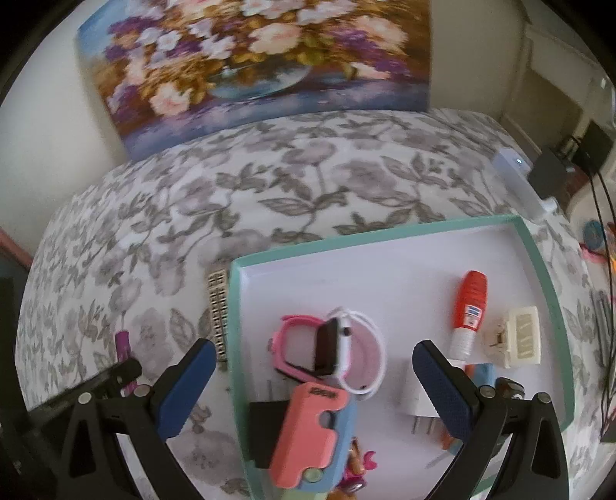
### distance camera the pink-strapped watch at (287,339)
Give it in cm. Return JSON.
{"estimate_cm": 18.2}

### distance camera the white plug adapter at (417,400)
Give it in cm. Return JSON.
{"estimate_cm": 12.7}

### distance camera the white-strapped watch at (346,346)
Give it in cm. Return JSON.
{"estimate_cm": 13.4}

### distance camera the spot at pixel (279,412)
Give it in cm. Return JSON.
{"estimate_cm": 13.5}

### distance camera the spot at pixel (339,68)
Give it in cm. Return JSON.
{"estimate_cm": 26.3}

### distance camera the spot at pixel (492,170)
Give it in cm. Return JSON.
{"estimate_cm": 24.2}

